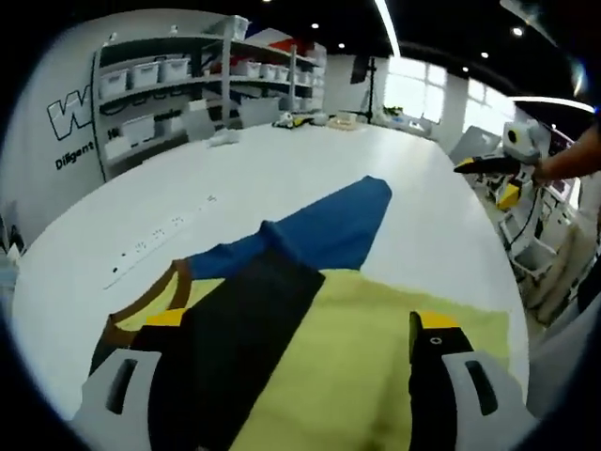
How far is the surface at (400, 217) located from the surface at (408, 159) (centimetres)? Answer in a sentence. The distance of the surface at (400, 217) from the surface at (408, 159) is about 48.7 cm.
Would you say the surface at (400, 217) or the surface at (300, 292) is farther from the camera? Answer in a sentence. Ranking the surface at (400, 217) and the surface at (300, 292) by depth, the farther comes out as the surface at (400, 217).
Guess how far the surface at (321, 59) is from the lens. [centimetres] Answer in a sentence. The distance from the camera to the surface at (321, 59) is 349.8 cm.
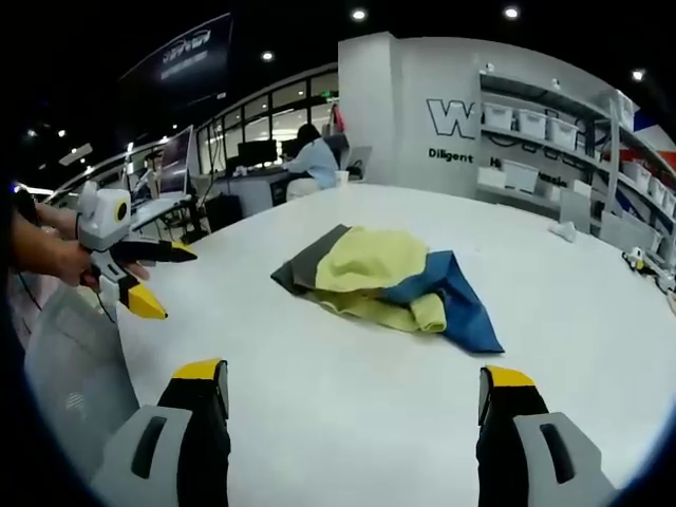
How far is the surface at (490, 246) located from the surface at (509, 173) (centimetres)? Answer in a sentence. The distance of the surface at (490, 246) from the surface at (509, 173) is about 183.5 cm.
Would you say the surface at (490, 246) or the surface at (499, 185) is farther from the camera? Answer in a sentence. Ranking the surface at (490, 246) and the surface at (499, 185) by depth, the farther comes out as the surface at (499, 185).
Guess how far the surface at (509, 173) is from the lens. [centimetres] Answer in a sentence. The distance from the camera to the surface at (509, 173) is 161.5 cm.
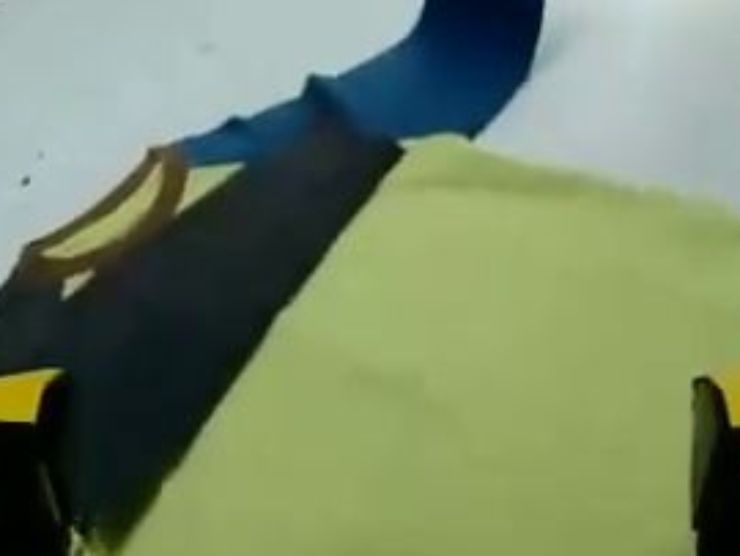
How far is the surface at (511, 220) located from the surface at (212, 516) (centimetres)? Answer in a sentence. The distance of the surface at (511, 220) from the surface at (212, 516) is about 22.5 cm.
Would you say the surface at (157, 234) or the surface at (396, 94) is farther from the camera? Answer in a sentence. Ranking the surface at (157, 234) and the surface at (396, 94) by depth, the farther comes out as the surface at (396, 94).
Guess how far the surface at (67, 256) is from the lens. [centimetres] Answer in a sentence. The distance from the camera to the surface at (67, 256) is 34.3 cm.
